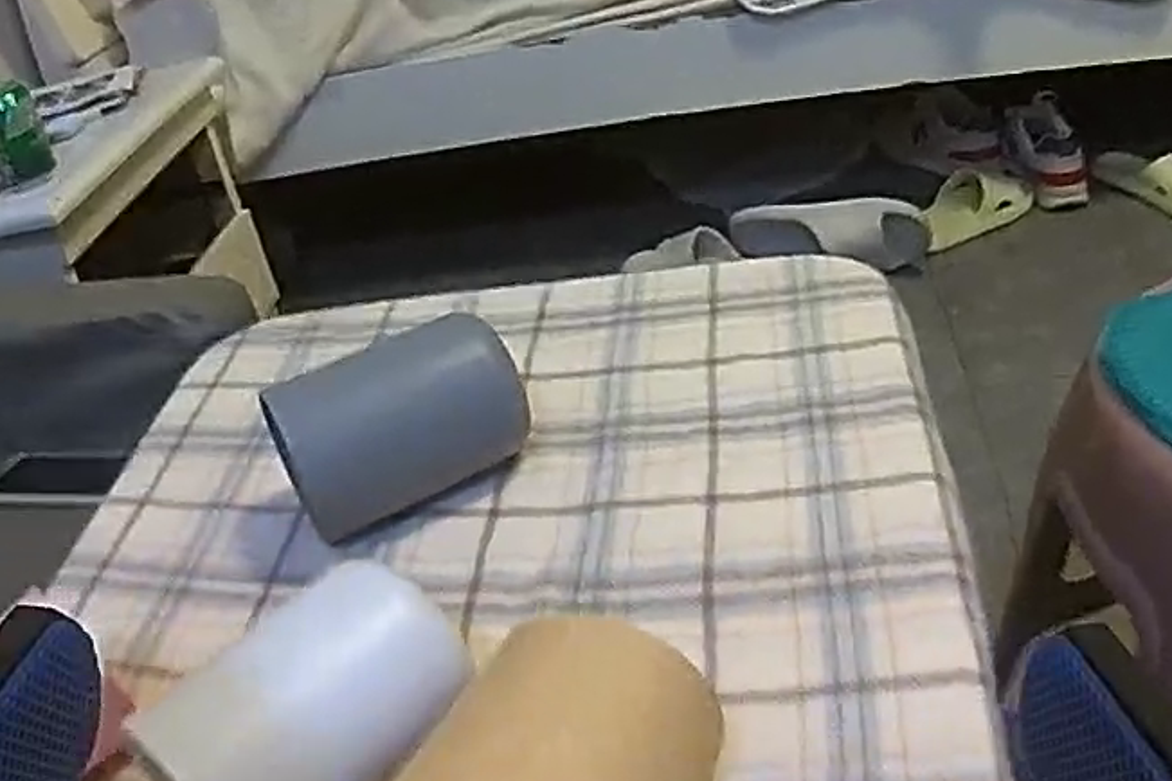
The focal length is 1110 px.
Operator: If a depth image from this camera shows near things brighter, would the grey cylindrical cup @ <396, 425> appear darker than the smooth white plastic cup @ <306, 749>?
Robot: yes
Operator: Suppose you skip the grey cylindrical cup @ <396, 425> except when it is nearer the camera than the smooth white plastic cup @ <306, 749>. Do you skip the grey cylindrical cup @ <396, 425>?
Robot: yes
